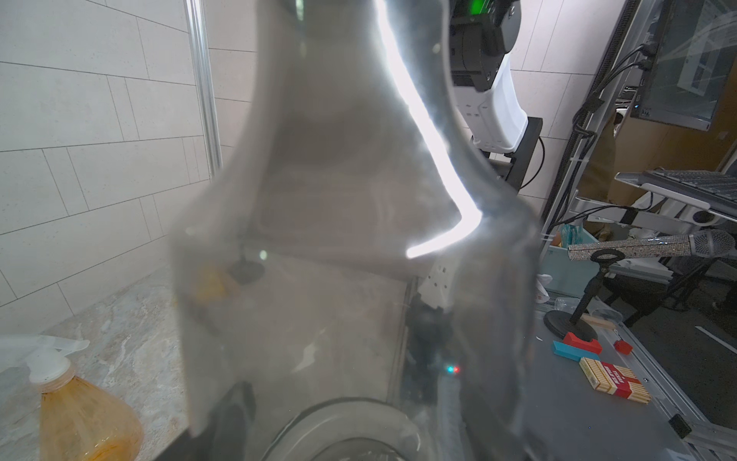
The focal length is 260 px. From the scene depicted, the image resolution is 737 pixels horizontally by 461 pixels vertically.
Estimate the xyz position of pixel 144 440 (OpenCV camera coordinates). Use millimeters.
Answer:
(-309, 269, 372)

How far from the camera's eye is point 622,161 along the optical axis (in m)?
0.54

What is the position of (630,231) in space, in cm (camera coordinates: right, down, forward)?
(64.2, -2.4, 60.5)

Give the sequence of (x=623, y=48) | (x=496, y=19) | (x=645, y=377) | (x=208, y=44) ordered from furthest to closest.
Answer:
1. (x=208, y=44)
2. (x=645, y=377)
3. (x=623, y=48)
4. (x=496, y=19)

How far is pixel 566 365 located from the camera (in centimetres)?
56.9

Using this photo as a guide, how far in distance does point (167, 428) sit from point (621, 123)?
956 mm

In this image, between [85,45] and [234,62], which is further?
[234,62]

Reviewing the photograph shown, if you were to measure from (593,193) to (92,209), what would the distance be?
1122 millimetres

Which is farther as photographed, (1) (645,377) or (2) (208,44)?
(2) (208,44)

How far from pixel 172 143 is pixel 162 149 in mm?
35

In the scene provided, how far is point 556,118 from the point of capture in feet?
1.93

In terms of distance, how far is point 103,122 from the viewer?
1.846 ft

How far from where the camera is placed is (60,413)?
28.6cm

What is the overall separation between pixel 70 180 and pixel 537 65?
1.01 m

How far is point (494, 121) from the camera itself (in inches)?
12.36

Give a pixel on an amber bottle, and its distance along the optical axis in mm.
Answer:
[79,419], 302 mm

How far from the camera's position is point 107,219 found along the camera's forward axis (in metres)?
0.61

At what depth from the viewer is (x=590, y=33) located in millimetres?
514
